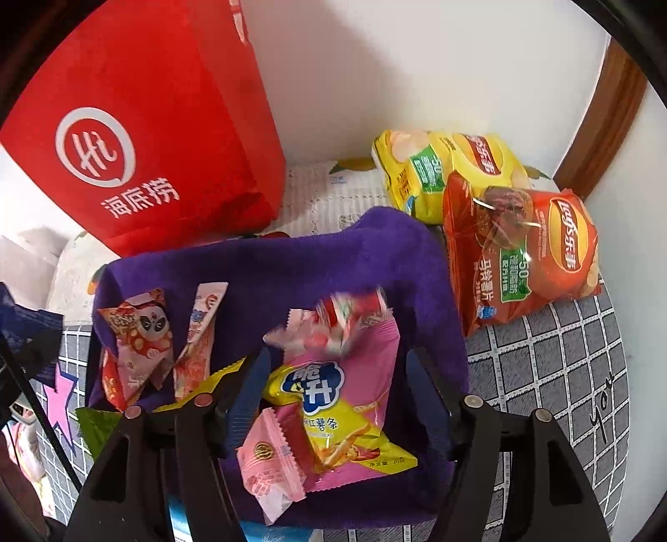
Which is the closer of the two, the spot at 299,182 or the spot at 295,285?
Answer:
The spot at 295,285
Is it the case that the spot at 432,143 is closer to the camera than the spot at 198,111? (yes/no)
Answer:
No
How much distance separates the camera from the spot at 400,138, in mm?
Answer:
Approx. 210 mm
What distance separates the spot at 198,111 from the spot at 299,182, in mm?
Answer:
Approx. 165 mm
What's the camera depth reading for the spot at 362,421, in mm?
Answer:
Approx. 113 mm
